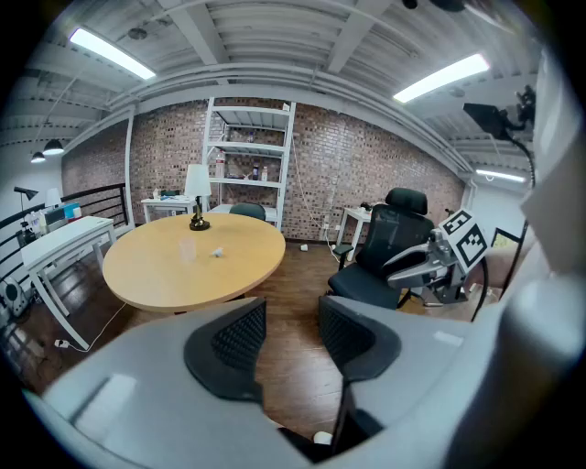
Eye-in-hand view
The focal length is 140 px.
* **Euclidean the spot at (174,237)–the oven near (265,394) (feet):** not visible
* **Euclidean distance the spot at (212,147) to the spot at (398,124) (feet):** 10.2
* **camera-to-brick wall near (366,173) distance (feet):** 7.1
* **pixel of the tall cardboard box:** not in frame
